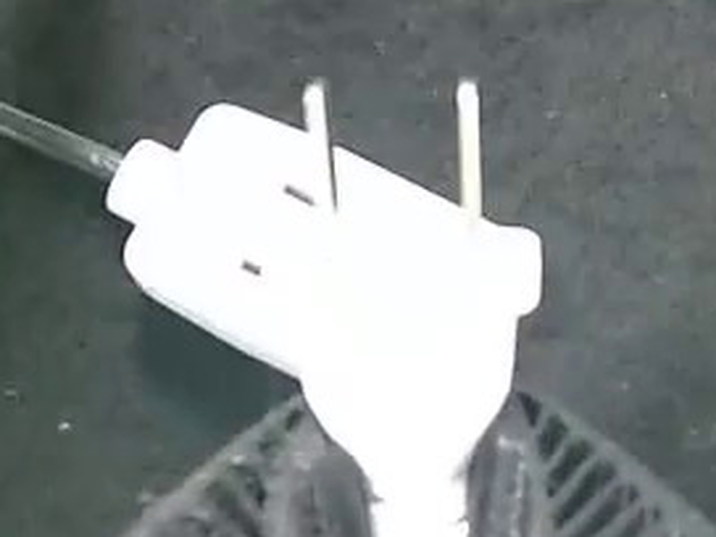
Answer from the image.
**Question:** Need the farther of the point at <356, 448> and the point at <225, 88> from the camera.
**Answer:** point at <225, 88>

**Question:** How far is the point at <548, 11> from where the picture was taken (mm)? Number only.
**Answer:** 184

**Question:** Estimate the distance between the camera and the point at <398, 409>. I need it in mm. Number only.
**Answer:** 114

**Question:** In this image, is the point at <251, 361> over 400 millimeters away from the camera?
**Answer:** No.

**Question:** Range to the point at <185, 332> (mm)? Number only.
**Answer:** 177

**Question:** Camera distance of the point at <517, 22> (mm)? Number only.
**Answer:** 184

